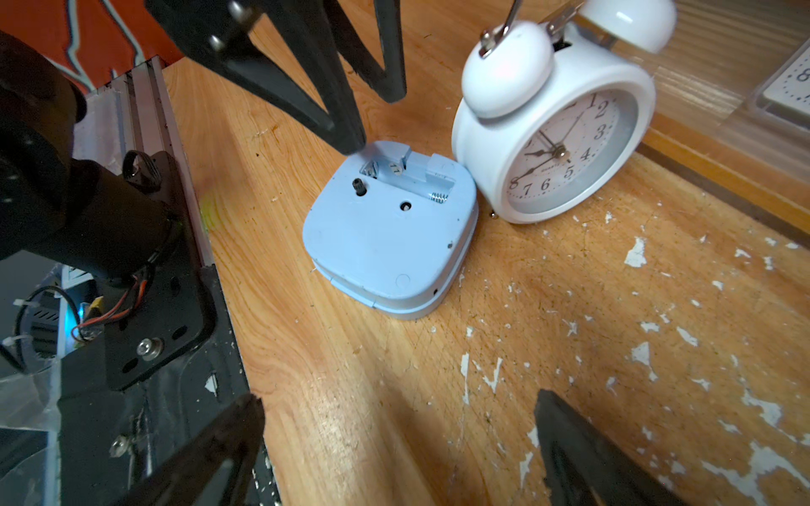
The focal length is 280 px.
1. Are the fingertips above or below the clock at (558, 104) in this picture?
below
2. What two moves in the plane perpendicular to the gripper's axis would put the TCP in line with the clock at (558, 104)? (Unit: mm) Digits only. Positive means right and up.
[62, 85]
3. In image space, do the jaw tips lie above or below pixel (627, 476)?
above
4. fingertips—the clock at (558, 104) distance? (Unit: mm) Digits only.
120
